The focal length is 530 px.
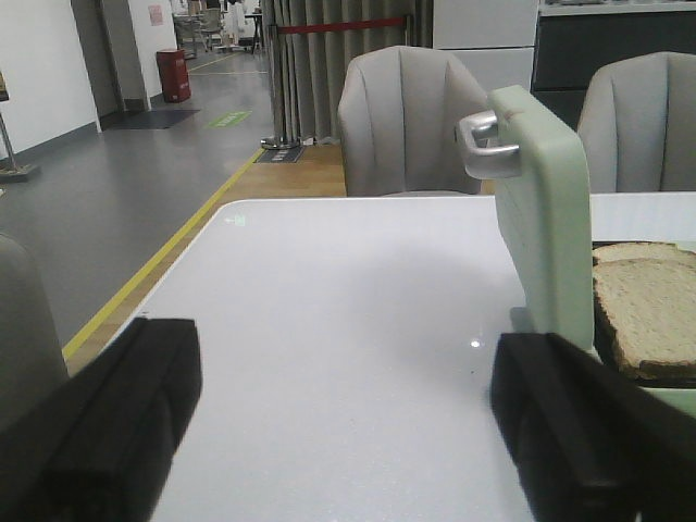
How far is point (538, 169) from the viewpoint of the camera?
345 millimetres

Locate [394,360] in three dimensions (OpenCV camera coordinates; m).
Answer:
(0.045, 0.122, 0.528)

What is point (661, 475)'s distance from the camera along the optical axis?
2.71 inches

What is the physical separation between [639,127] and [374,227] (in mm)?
858

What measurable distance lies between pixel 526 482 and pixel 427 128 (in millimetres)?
1716

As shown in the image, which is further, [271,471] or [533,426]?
[271,471]

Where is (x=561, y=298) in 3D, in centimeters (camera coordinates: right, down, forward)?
(14.6, 4.2, 36.8)

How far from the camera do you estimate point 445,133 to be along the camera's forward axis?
1.735m

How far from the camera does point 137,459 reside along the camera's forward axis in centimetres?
7.8

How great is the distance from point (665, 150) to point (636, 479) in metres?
1.470

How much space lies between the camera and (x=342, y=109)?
1.618 metres

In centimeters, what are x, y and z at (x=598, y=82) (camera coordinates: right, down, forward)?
(60.5, -37.5, 130.2)

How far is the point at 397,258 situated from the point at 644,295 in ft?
1.075

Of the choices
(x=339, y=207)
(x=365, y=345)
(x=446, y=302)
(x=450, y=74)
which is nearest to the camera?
(x=365, y=345)

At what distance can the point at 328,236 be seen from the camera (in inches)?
31.68

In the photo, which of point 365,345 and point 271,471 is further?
point 365,345

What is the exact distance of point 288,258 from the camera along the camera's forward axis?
74.4 centimetres

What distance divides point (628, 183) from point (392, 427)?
113.5cm

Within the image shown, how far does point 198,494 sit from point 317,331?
8.51 inches

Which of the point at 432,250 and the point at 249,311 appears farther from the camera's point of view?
the point at 432,250

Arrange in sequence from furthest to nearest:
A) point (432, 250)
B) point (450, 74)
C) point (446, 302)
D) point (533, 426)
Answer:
1. point (450, 74)
2. point (432, 250)
3. point (446, 302)
4. point (533, 426)

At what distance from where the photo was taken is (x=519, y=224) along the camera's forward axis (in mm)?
436

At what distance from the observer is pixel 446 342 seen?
1.809 ft
